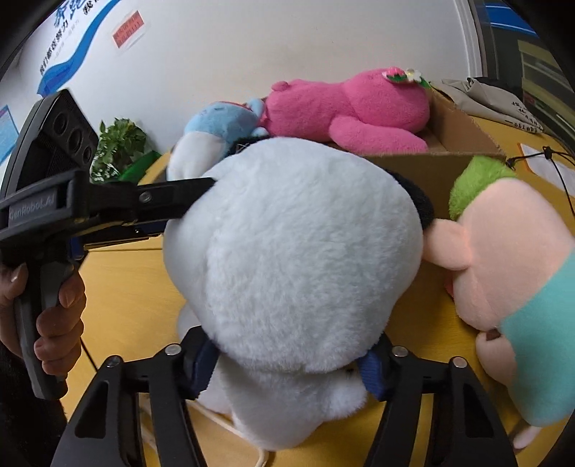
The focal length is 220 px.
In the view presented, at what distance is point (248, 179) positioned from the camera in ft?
0.281

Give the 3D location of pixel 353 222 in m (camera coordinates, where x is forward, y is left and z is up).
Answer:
(0.078, -0.025, 0.009)

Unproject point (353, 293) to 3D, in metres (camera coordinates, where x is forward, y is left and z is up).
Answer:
(0.077, -0.025, -0.017)

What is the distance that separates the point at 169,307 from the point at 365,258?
23.4 cm

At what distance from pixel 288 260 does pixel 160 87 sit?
3.932ft

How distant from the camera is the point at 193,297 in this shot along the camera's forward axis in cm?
8.9

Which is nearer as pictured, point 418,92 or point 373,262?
point 373,262

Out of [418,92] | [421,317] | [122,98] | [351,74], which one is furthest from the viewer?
[122,98]

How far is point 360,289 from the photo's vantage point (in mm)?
78

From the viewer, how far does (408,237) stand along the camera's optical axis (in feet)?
0.266

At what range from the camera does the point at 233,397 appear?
95 mm

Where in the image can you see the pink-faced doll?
(503, 273)

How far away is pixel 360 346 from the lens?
0.079 m

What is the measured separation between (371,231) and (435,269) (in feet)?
0.412

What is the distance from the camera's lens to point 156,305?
0.237 meters

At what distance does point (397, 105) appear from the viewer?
21.7cm

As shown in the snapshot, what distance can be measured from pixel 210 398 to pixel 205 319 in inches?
3.43

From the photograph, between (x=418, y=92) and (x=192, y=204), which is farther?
(x=418, y=92)
